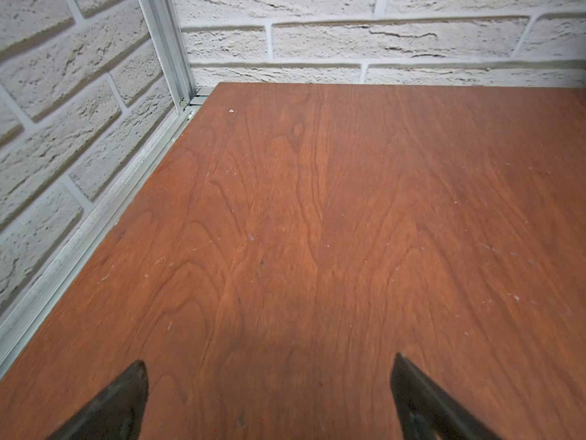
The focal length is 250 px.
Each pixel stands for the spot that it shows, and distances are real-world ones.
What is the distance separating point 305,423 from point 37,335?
19.1 centimetres

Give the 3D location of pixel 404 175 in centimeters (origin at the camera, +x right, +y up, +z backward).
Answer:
(10.8, 4.0, -25.6)

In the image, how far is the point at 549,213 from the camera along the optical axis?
0.731ft

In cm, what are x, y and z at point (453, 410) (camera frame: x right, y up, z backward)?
(4.3, -4.9, -7.0)

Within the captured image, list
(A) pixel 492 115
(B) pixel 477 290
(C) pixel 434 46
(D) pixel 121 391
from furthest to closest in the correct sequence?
1. (C) pixel 434 46
2. (A) pixel 492 115
3. (B) pixel 477 290
4. (D) pixel 121 391

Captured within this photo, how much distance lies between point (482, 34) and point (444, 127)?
0.145 metres

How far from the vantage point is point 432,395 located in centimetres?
7.5

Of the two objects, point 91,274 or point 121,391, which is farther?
point 91,274

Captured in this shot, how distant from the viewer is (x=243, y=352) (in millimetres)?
151

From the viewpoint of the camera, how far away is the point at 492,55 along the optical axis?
36.2 cm

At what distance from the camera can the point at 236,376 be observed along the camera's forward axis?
143 mm

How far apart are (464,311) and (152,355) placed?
0.671 ft

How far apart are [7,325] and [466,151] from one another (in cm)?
46.7

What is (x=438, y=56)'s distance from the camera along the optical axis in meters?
0.368

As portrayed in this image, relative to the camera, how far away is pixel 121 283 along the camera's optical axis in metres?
0.181

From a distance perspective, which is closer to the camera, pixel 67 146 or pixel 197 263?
pixel 197 263

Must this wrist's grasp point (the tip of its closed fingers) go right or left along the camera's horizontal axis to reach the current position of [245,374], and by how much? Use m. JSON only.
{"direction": "left", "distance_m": 0.019}

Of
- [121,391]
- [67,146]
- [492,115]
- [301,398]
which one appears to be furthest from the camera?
[492,115]

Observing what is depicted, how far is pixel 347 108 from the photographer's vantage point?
1.109 feet

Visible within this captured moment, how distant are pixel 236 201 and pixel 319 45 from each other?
27.5 centimetres

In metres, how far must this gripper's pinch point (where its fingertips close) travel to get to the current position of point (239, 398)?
0.064

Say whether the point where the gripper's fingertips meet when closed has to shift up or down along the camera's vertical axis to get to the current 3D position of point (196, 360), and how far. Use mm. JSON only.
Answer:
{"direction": "down", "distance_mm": 28}

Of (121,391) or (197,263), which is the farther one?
(197,263)

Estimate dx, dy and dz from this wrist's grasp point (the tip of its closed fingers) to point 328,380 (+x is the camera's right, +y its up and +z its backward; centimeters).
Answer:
(3.0, -3.3, -5.2)

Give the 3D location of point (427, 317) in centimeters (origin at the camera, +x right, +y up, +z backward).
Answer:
(8.6, -6.0, -16.7)

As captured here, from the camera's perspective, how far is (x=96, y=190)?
279 mm

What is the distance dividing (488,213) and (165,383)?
27.1 centimetres
